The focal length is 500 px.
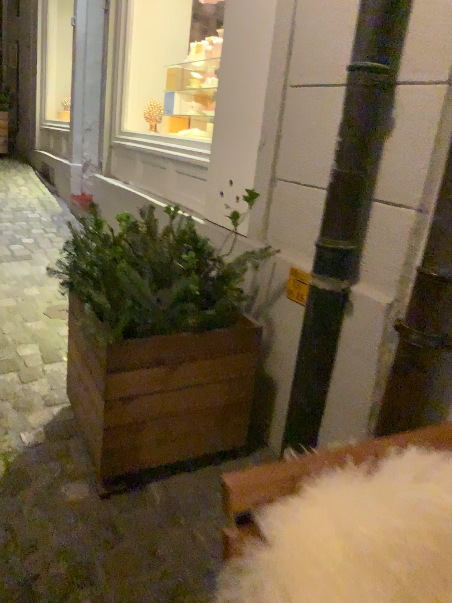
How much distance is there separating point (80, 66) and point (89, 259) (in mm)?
3416

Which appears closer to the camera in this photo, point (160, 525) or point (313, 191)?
point (160, 525)

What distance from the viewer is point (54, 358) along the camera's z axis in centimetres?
223

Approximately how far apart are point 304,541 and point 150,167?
9.07 ft

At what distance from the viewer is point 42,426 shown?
1.85 meters

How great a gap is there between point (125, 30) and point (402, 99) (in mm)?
2663

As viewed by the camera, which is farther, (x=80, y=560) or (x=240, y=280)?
(x=240, y=280)

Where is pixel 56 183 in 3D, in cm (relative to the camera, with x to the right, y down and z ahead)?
(-166, -109, 493)

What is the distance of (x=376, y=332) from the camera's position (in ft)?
4.69

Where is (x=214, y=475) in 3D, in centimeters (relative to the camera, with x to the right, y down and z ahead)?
(-4, 62, 172)

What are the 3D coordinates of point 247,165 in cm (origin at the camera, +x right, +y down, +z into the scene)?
(9, -52, 203)

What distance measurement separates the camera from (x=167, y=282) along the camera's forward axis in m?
1.62

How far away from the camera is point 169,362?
1531 mm

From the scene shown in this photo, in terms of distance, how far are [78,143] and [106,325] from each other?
3.53 metres

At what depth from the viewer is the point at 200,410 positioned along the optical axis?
5.44ft

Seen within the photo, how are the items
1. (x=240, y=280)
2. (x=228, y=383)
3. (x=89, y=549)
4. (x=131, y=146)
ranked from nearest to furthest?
(x=89, y=549), (x=228, y=383), (x=240, y=280), (x=131, y=146)

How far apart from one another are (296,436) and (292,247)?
640mm

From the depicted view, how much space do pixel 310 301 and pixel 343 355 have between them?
0.20m

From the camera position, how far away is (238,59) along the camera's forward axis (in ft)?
6.70

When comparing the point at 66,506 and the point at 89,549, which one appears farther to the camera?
the point at 66,506

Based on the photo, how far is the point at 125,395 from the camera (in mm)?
1490

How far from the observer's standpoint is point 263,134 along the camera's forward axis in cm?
188

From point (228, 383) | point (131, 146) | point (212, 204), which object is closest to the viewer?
point (228, 383)
